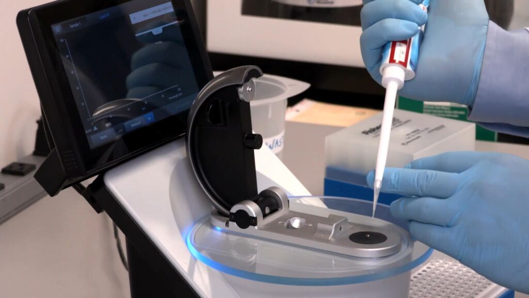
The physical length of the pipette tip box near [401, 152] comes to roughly 14.0 cm.
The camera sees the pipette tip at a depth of 66.4 cm.
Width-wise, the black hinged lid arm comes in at 4.9 cm.
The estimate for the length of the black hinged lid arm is 9.3 cm.
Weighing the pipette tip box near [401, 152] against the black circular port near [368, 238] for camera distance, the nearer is the black circular port.
